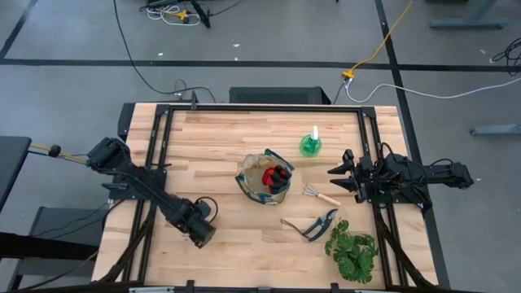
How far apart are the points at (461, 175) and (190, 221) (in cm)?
88.1
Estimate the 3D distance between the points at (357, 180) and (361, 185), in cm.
3.3
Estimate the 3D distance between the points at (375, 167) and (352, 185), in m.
0.105
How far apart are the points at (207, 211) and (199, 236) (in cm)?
13.3
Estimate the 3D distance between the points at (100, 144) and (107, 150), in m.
0.025
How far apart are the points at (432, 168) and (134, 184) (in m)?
0.916
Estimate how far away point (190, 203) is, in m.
0.751
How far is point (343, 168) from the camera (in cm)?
86.8
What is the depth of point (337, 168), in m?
0.861
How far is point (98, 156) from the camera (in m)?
0.658
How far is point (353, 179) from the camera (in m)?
0.819
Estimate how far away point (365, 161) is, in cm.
79.9
